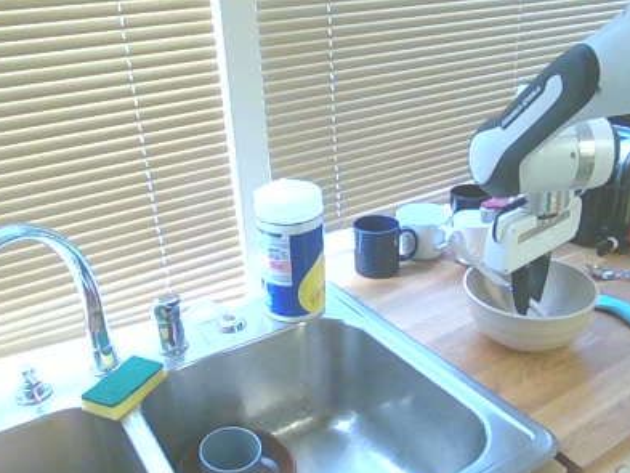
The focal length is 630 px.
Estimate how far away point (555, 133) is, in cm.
65.8
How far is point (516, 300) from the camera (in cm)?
95.0
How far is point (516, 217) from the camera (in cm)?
86.7
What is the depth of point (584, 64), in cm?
59.0
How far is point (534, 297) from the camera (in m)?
0.974
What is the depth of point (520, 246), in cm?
87.5
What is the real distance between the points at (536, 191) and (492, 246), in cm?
12.1
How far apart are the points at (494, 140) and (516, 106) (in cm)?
5.7
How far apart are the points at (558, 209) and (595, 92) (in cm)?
30.7
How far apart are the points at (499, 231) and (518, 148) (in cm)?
18.8
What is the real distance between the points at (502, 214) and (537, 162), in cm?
12.5
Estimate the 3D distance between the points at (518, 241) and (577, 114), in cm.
28.6
